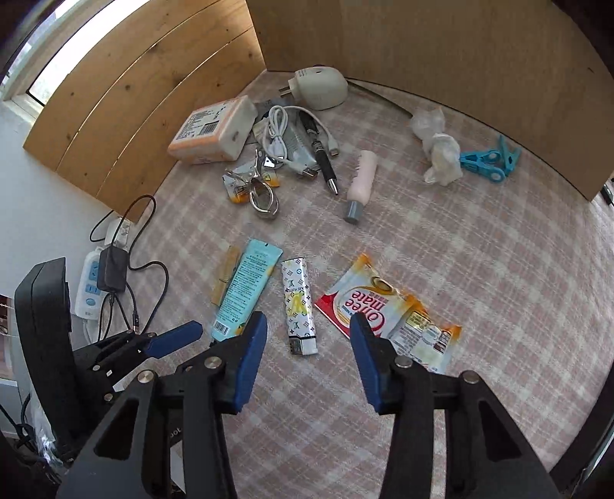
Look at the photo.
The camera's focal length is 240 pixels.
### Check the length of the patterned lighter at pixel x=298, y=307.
0.081 meters

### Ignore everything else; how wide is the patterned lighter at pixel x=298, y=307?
0.023 meters

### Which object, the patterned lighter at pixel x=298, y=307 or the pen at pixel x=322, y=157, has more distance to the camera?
the pen

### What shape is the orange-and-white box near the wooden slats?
It is a rectangular block.

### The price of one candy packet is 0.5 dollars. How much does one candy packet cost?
One candy packet costs 0.5 dollars.

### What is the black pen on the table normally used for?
Writing

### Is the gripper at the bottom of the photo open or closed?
Open

